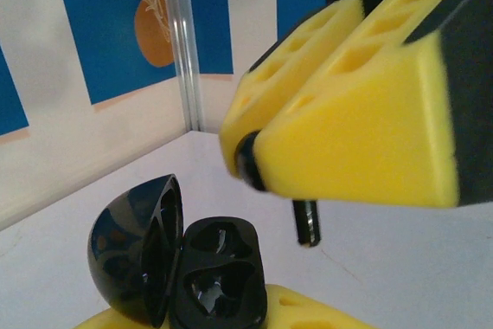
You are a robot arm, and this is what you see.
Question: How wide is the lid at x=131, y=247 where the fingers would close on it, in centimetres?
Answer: Probably around 2.2 centimetres.

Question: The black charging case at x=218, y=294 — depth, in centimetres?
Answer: The camera is 8.1 centimetres from the black charging case at x=218, y=294.

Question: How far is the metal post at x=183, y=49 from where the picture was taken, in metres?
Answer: Close to 0.800 metres.

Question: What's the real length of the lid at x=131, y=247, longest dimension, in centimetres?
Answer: 3.3 centimetres or so.

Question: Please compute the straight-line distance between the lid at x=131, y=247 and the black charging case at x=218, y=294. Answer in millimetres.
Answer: Around 24 millimetres.

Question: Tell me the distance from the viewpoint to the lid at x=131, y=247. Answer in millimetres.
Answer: It's about 72 millimetres away.

